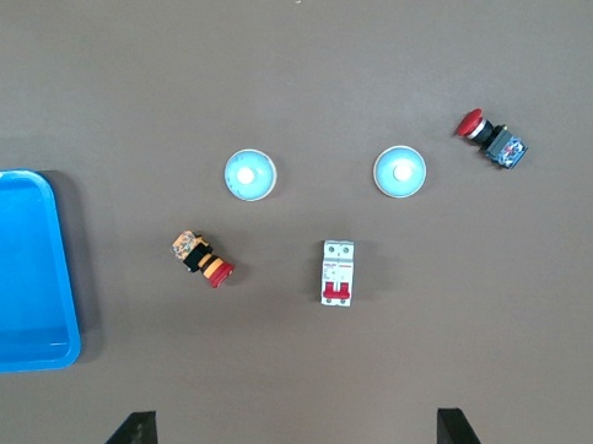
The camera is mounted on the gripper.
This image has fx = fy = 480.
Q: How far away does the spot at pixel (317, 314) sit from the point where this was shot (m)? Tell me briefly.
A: 0.626 meters, roughly.
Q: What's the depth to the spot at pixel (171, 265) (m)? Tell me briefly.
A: Around 0.637 meters.
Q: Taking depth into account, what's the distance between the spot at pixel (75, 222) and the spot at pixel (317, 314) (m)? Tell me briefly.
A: Close to 0.340 meters.
